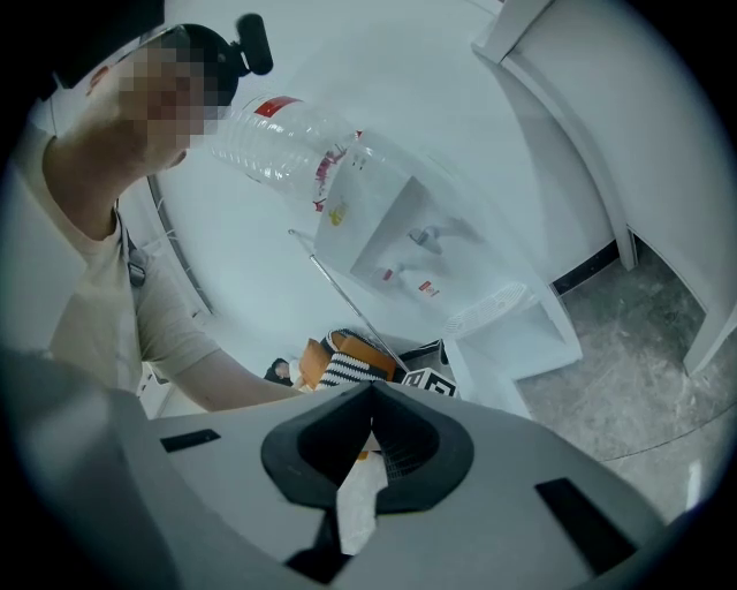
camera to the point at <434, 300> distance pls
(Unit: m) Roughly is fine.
0.42 m.

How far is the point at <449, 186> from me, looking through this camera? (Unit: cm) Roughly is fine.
21 cm.

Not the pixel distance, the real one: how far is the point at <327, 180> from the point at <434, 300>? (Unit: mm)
379 mm.

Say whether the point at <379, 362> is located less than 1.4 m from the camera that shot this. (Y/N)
Y.

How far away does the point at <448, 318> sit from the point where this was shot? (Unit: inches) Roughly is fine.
17 in.

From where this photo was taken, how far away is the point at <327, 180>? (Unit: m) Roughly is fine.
0.34 m.

